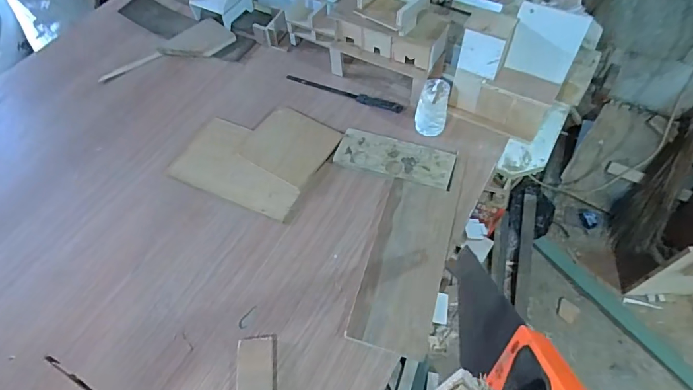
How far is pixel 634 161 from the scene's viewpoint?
151.7 centimetres

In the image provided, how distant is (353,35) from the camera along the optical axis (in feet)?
3.116

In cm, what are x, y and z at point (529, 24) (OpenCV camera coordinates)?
(33.1, -30.7, 77.3)

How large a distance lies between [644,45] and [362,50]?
0.996 meters

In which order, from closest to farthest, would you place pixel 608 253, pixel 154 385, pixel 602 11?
pixel 154 385 → pixel 602 11 → pixel 608 253

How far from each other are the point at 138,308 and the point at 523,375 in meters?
0.677

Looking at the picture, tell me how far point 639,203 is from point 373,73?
112.9cm

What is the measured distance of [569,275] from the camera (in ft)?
4.946

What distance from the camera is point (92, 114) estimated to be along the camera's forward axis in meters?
1.028

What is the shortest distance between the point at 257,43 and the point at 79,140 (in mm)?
480

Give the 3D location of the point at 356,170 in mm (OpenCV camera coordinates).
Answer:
(20, -51, 876)

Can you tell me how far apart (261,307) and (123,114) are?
613 millimetres

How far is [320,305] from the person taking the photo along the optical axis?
0.739 meters

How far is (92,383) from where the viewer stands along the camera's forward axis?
27.12 inches

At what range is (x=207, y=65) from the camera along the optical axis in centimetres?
108.3

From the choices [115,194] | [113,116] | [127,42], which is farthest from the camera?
[127,42]

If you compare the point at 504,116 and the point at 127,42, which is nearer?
the point at 504,116

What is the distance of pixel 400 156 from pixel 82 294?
2.152 ft

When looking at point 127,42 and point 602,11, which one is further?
point 602,11

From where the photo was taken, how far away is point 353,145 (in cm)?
90.3

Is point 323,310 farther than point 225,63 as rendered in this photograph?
No

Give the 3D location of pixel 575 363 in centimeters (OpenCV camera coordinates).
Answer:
(73.8, 54.4, 137.9)

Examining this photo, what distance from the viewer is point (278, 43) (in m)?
1.094
